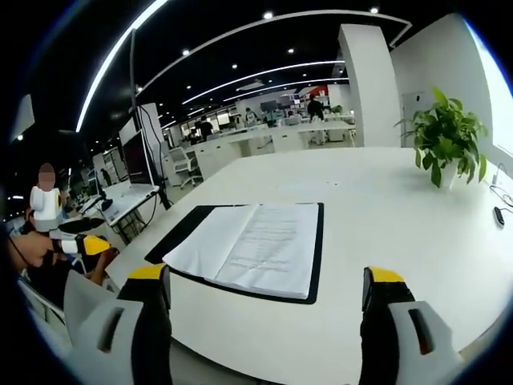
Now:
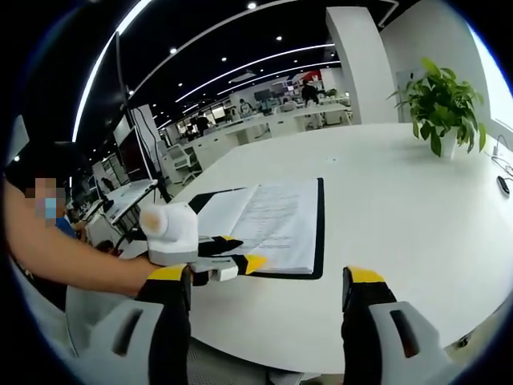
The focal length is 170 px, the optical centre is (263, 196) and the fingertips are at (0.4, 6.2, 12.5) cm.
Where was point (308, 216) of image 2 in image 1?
[306, 242]
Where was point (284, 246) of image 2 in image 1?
[282, 270]
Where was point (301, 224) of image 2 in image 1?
[299, 249]
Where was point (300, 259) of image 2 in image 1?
[296, 284]
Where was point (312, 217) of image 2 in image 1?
[310, 243]
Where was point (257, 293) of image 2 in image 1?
[253, 313]
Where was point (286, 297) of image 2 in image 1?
[281, 318]
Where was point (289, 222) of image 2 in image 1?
[288, 247]
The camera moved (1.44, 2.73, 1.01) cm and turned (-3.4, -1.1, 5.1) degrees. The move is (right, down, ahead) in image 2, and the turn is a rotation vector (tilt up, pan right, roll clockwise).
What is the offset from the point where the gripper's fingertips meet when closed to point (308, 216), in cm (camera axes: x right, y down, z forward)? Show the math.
Match in image 1: (306, 242)
Lens distortion: too large to triangulate
Depth by eye ≈ 34.0 cm
Right of the camera ≈ 9.3 cm
Down from the camera ≈ 4.2 cm
From the fingertips = (right, down, depth) − fingertips = (9.3, 4.2, 34.0) − (0.4, 6.2, 12.5) = (8.9, -2.0, 21.5) cm
Between the fingers? no
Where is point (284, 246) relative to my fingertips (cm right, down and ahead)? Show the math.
Match in image 1: (282, 270)
Lens distortion: too large to triangulate
Depth by eye ≈ 28.6 cm
Right of the camera ≈ 3.8 cm
Down from the camera ≈ 8.9 cm
From the fingertips = (right, down, depth) − fingertips = (3.8, 8.9, 28.6) − (0.4, 6.2, 12.5) = (3.4, 2.7, 16.1) cm
Between the fingers? no
